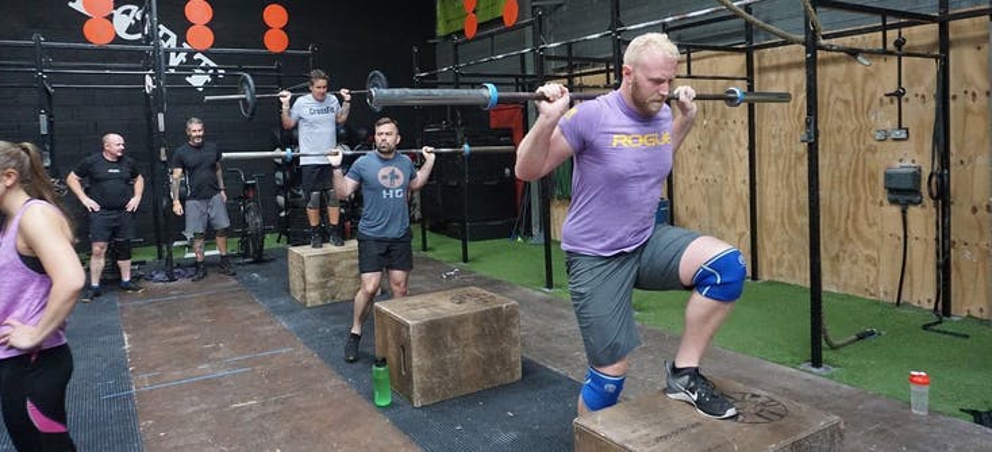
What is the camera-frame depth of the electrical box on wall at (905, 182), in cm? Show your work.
Opposite edges: (903, 164), (903, 205)
Real span parallel to the image plane ~ 24.9 cm
Span in the image = 205 - 164 = 41 px
Focal length ~ 730 px
Distance = focal length * real span / span in the image = 730 * 24.9 / 41 = 443.3 cm
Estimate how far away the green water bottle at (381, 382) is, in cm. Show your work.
Opposite edges: (381, 357), (383, 407)
Real span parallel to the image plane ~ 21.9 cm
Span in the image = sqrt((383 - 381)**2 + (407 - 357)**2) = 50 px
Distance = focal length * real span / span in the image = 730 * 21.9 / 50 = 319.7 cm
